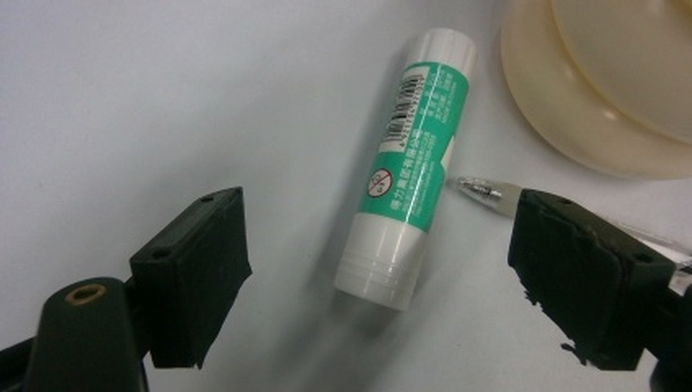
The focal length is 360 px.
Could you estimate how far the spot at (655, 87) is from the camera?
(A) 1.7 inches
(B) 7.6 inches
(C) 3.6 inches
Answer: C
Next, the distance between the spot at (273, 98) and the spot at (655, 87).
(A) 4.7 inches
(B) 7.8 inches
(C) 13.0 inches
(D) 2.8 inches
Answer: A
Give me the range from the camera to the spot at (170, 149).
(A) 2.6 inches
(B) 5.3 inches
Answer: B
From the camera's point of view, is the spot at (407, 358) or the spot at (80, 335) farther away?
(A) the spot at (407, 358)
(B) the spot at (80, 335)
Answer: A
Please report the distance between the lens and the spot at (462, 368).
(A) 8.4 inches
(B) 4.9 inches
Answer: B
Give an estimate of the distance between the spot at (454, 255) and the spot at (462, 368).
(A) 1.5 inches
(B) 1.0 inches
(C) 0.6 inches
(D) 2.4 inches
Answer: A
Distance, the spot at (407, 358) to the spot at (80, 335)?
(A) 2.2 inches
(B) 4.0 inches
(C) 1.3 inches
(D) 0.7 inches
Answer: B
